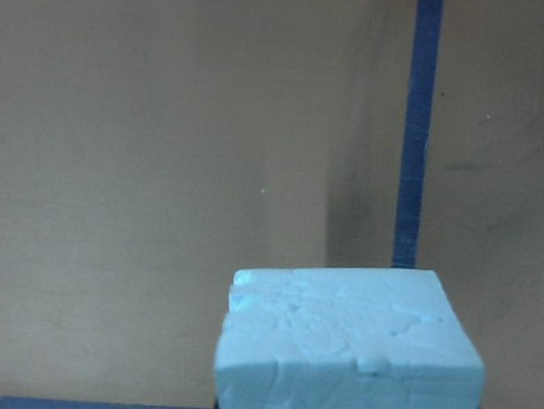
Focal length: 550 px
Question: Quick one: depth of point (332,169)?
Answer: 22.9 cm.

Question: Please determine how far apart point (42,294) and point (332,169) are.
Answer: 13.8 cm.

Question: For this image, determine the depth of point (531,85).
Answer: 21.8 cm.

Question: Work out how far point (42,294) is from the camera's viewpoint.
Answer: 24.6 cm.

